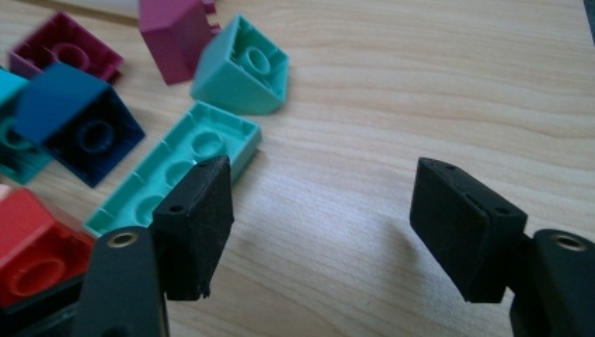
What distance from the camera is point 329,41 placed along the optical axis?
0.170 metres

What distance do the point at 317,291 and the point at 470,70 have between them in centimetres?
13.3

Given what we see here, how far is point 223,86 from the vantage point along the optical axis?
12.7cm

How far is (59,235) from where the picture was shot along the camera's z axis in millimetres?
88

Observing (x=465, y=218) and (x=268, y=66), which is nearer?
(x=465, y=218)

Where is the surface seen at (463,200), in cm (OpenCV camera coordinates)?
(3.9, 0.7, 7.0)

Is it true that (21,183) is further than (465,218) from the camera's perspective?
Yes

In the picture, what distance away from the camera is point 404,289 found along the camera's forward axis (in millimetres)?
101

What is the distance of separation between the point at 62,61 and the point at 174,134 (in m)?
0.074

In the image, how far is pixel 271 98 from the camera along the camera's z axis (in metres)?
0.133

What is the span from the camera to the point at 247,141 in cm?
11.7

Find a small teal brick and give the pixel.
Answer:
(242, 66)

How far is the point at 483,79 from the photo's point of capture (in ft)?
0.495

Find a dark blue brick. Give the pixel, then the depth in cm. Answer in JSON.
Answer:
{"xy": [77, 122], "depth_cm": 11.2}

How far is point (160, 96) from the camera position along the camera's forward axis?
0.497ft

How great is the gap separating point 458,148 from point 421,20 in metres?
0.092

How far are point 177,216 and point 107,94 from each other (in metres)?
0.079

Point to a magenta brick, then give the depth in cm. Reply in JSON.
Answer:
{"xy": [174, 27], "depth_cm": 13.5}

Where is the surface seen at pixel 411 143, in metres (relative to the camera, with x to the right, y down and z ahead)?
(0.050, -0.010, 0.132)

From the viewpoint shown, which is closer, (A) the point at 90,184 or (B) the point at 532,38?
(A) the point at 90,184

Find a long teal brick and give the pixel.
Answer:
(183, 164)

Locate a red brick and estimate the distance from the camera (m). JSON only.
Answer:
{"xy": [35, 253], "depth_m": 0.085}
